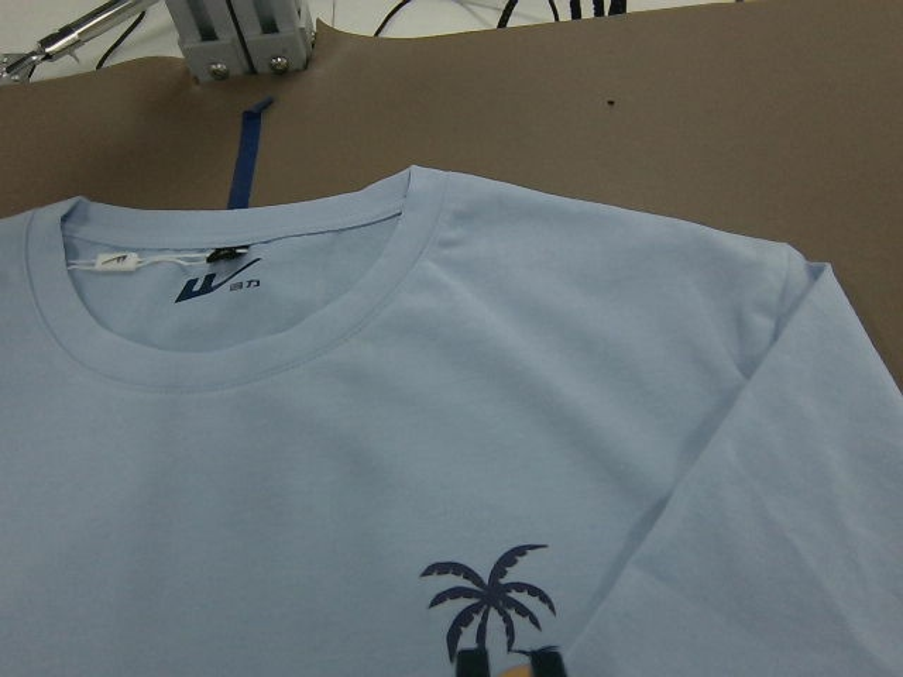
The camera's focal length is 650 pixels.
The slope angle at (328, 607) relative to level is 1°.
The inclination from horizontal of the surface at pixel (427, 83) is 0°.
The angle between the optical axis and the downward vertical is 34°.
